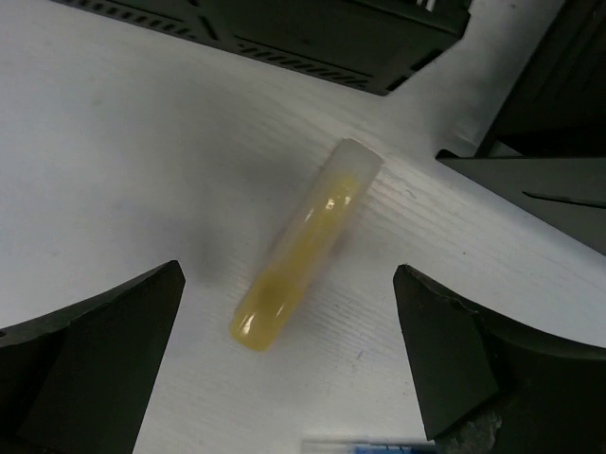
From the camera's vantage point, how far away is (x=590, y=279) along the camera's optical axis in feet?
0.669

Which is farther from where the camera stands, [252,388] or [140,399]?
[252,388]

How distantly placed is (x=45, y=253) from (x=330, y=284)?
0.493ft

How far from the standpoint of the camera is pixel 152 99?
0.590ft

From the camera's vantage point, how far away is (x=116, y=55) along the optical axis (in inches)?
6.91

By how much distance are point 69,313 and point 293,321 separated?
0.411 feet

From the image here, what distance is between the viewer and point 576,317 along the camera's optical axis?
20.8cm

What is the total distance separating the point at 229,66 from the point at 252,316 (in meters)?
0.122

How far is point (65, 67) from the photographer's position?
0.577 feet

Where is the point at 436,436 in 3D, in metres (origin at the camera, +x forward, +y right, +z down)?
(0.105, 0.038, 0.058)

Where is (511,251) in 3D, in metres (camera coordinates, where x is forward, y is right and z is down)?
(0.199, 0.113, 0.010)

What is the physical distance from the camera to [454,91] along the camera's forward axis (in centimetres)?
18.3

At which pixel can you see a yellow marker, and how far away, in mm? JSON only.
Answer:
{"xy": [303, 248], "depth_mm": 180}

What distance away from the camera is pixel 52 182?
0.185m

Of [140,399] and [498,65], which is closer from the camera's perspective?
[140,399]

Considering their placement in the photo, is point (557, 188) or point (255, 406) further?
point (255, 406)

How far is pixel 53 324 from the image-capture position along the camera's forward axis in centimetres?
8.4

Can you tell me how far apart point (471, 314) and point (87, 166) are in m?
0.184
